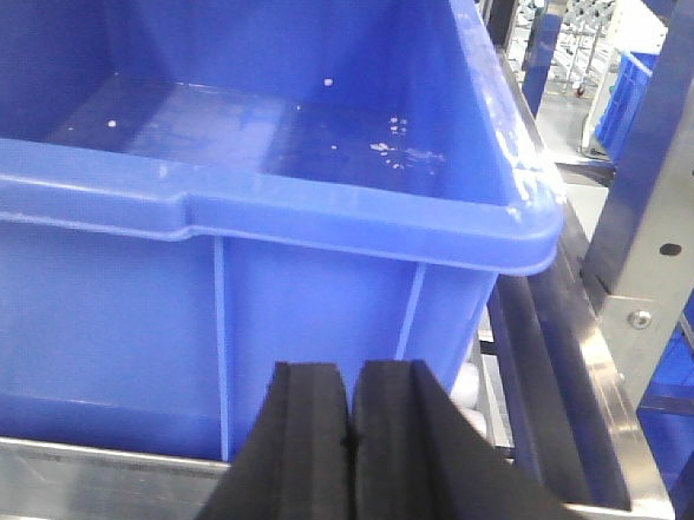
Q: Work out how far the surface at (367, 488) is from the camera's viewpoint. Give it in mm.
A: Roughly 80 mm.
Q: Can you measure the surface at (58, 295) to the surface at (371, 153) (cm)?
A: Roughly 37.7 cm.
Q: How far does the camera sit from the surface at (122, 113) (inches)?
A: Roughly 22.1 in.
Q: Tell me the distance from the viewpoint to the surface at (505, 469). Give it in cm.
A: Roughly 8.3 cm.
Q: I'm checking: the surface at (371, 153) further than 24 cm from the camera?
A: Yep.
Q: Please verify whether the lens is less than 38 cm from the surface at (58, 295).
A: Yep.
